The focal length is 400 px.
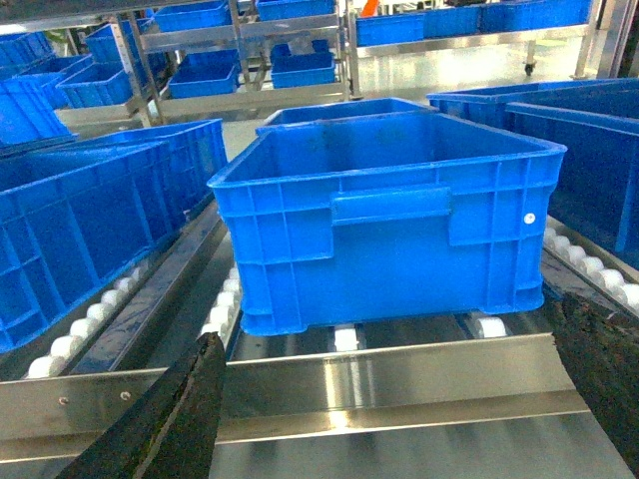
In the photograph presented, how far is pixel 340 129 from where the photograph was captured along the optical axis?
764 millimetres

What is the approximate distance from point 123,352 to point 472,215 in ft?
1.239

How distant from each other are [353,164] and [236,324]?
1.456ft

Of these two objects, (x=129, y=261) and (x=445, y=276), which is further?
(x=129, y=261)

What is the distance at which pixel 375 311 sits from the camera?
41.5 centimetres

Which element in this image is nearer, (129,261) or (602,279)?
(602,279)

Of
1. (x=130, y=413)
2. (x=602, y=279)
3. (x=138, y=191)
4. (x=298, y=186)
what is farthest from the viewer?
(x=138, y=191)

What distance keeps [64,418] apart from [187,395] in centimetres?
41.3

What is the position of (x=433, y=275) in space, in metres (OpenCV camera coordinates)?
(0.105, 0.028, 0.395)

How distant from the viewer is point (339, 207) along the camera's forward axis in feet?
1.110

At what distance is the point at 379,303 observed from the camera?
16.15 inches

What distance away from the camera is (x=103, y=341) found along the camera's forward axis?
1.434 feet

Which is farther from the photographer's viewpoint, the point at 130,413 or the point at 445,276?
the point at 445,276

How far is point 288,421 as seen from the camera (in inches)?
15.37

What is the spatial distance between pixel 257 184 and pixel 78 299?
1.176 feet

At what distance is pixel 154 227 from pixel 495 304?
58.5 centimetres

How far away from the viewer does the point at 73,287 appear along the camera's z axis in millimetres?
517

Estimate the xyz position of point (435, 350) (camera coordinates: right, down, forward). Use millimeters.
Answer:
(99, 95, 367)

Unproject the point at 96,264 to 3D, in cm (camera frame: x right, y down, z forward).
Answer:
(-32.7, 2.5, 56.1)

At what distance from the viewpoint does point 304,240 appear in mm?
372

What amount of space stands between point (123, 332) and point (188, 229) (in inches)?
12.42

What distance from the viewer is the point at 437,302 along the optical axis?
0.413 metres

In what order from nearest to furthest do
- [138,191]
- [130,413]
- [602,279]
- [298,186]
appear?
1. [130,413]
2. [298,186]
3. [602,279]
4. [138,191]
